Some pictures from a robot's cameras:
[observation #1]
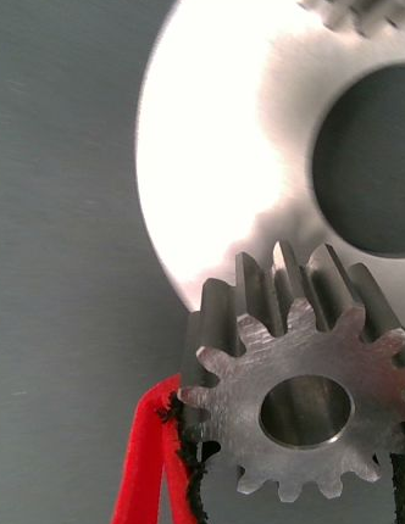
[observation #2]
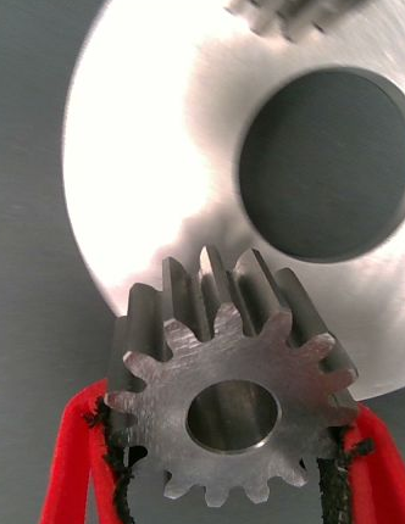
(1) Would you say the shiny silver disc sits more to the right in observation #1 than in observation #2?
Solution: yes
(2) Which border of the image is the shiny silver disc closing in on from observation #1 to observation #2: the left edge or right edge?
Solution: left edge
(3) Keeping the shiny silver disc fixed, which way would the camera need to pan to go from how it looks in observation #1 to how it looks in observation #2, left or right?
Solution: right
